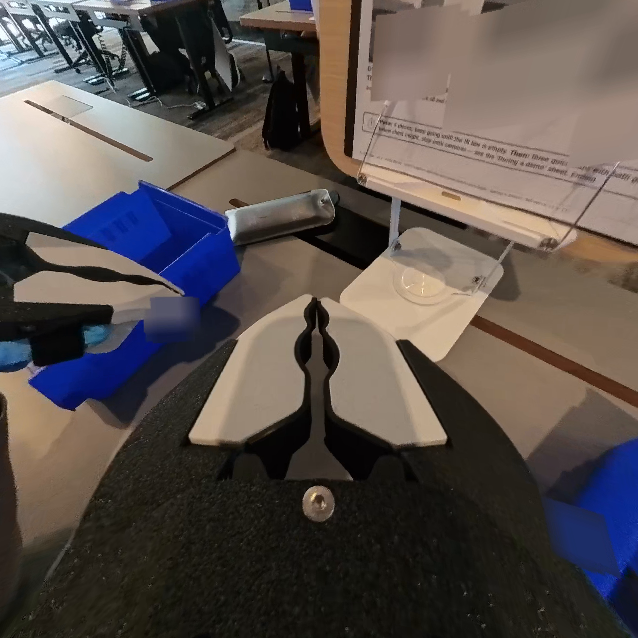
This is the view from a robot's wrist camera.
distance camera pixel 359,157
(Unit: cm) approx. 30.5 centimeters
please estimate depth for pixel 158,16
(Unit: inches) approx. 95.0 inches
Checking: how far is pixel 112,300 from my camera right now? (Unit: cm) approx. 16.7 centimeters
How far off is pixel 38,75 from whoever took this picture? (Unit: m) approx. 3.815 meters
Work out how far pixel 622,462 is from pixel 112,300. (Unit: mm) approx. 430 millimeters
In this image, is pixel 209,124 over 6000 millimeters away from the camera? no
